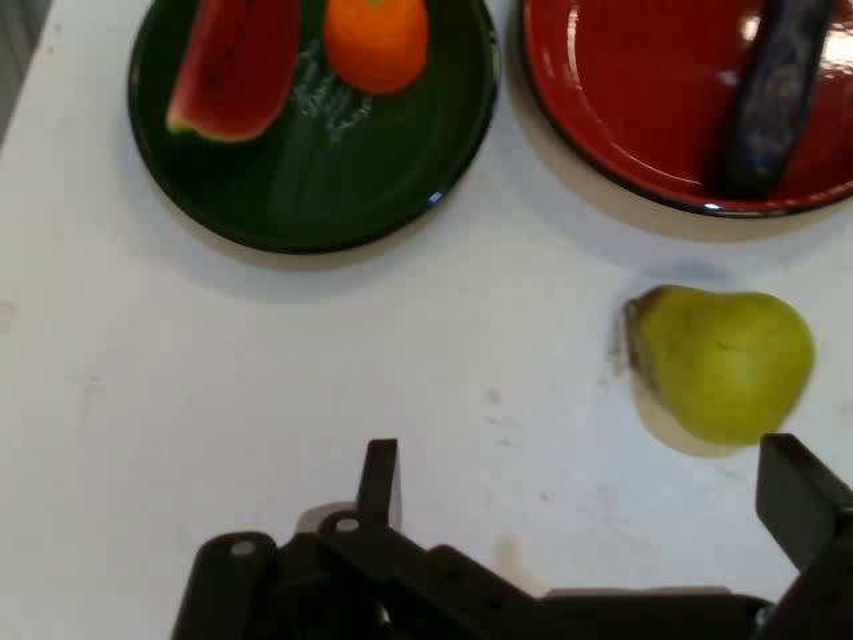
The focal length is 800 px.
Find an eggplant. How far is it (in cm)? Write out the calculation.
Pixel: (775, 94)
Endpoints: (736, 85), (810, 108)
Span in pixels = √((810 − 736)² + (108 − 85)²) = 77 px
Physical span ≈ 4.1 cm
Distance from the camera = focal length × physical span / span in pixels = 800 × 4.1 / 77 = 42.6 cm
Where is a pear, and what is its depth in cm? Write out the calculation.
Pixel: (720, 362)
Endpoints: (628, 360), (809, 377)
Span in pixels = √((809 − 628)² + (377 − 360)²) = 182 px
Physical span ≈ 9.4 cm
Distance from the camera = focal length × physical span / span in pixels = 800 × 9.4 / 182 = 41.3 cm
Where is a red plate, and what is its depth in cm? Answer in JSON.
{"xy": [613, 108], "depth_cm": 48.3}
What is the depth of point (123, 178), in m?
0.51
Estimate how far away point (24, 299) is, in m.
0.49
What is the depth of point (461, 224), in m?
0.48
